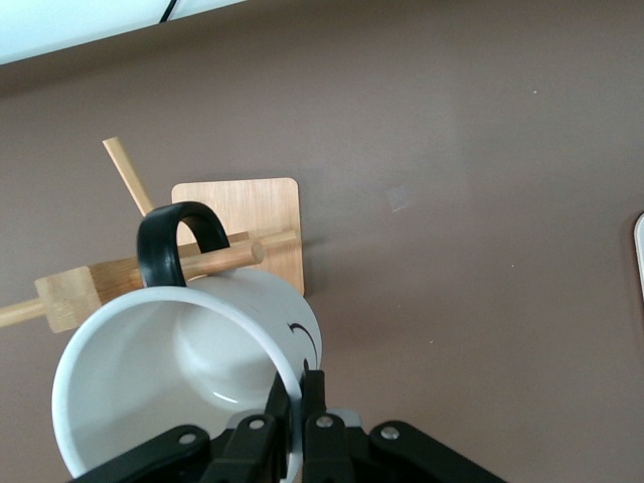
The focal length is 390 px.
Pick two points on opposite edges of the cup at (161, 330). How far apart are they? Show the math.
Actual size ≈ 10.8 cm
Edges: (62, 357), (298, 293)
Apparent size = sqrt((298 - 62)^2 + (357 - 293)^2) = 245 px
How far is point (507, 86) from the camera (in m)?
0.482
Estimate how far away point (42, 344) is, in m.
0.514
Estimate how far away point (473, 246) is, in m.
0.498
